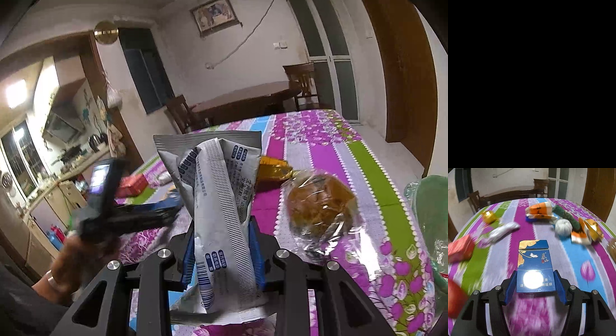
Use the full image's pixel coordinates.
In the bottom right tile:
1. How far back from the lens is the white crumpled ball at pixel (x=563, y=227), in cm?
It's roughly 16.5 centimeters from the lens.
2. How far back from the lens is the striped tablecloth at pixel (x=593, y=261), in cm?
It's roughly 13.5 centimeters from the lens.
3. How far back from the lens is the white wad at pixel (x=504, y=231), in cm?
It's roughly 18.4 centimeters from the lens.
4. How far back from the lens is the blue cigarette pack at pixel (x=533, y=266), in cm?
It's roughly 11.8 centimeters from the lens.
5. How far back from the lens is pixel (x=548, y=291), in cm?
It's roughly 9.4 centimeters from the lens.
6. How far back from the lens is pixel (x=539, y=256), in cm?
It's roughly 12.9 centimeters from the lens.
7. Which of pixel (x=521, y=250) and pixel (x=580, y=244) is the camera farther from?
It's pixel (x=580, y=244).
